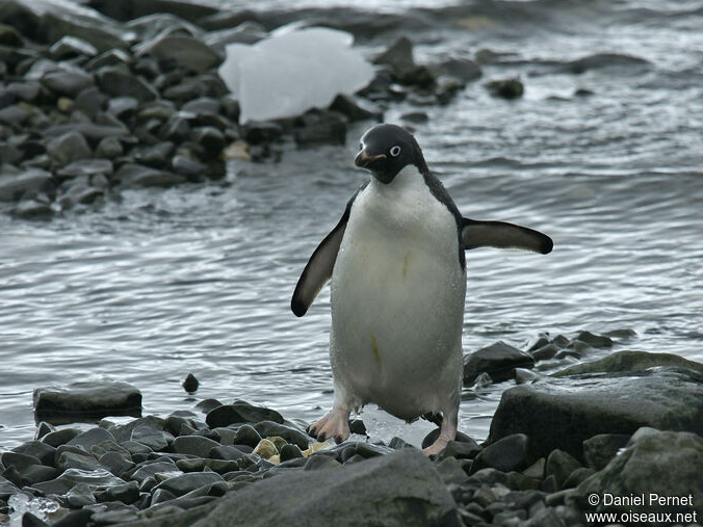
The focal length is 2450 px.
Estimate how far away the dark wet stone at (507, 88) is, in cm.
2232.8
